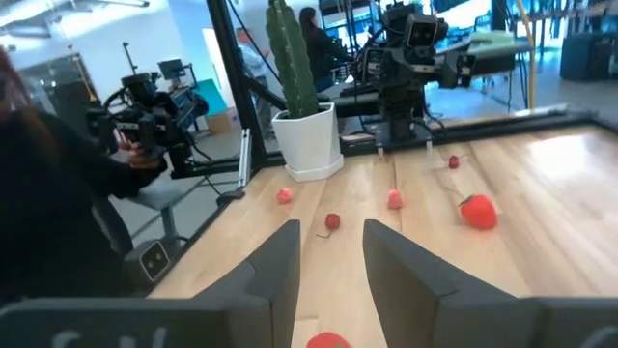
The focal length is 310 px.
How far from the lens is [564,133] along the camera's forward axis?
61.3 centimetres

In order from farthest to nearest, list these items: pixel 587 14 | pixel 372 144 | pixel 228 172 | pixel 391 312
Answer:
pixel 587 14 → pixel 228 172 → pixel 372 144 → pixel 391 312

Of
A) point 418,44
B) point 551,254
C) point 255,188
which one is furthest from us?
point 255,188

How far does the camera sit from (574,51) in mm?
3761

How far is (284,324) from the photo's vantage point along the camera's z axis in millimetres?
72

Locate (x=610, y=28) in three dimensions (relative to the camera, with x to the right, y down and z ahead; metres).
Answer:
(3.546, -1.710, 3.637)

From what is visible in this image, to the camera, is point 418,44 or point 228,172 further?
point 228,172

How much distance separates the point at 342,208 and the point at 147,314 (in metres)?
0.502

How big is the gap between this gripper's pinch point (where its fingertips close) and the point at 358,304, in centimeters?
25.1

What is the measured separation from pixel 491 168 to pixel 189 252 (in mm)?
531

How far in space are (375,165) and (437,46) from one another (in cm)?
25.5

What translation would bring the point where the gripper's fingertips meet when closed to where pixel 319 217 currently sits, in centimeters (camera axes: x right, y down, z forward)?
(1.0, 5.0, 40.8)

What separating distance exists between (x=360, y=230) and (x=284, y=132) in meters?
0.276

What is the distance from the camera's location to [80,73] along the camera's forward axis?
428.0 cm

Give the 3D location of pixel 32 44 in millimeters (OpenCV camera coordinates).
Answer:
(-3575, -1702, 4056)

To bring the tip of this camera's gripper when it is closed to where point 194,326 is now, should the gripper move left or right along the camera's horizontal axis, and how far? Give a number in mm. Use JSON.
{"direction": "left", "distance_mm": 23}

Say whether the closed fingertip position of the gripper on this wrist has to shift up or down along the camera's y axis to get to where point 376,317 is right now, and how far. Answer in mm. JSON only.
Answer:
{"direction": "down", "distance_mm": 121}

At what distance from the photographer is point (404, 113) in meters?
0.712

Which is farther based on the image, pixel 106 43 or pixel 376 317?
pixel 106 43

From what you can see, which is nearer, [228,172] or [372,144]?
[372,144]

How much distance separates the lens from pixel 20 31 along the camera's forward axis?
3.999m

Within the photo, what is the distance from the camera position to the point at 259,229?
1.715ft

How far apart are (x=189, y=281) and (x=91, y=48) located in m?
5.085

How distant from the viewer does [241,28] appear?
2.393ft

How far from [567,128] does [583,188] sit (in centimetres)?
27.6

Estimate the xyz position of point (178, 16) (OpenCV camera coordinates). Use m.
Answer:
(-1.802, -2.226, 4.370)

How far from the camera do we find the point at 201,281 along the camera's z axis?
422 mm
